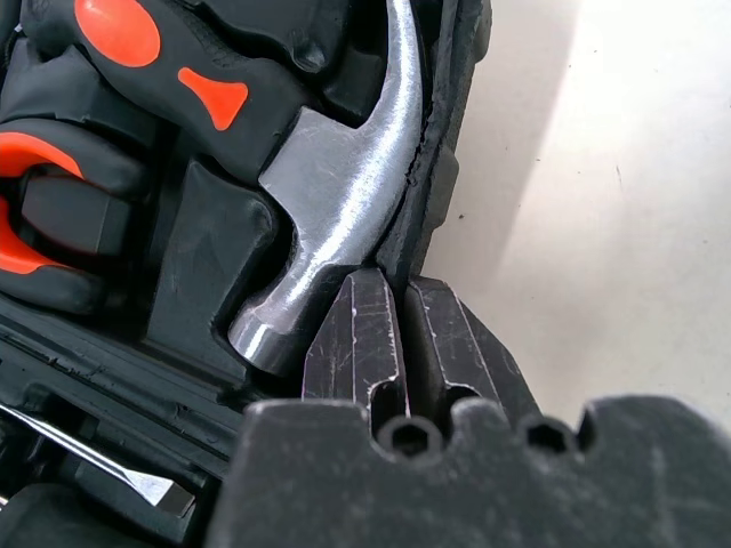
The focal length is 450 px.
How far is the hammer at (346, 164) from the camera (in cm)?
9.4
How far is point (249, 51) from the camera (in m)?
0.118
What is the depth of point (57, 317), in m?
0.107
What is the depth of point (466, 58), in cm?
9.1
